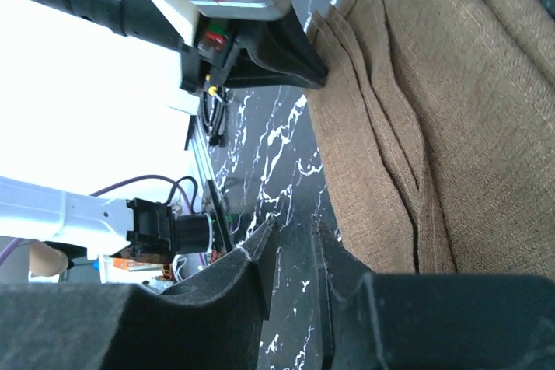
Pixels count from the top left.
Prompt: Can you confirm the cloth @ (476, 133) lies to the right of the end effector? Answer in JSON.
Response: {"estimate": true}

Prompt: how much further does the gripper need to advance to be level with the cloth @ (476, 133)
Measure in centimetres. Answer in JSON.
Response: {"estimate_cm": 3.4}

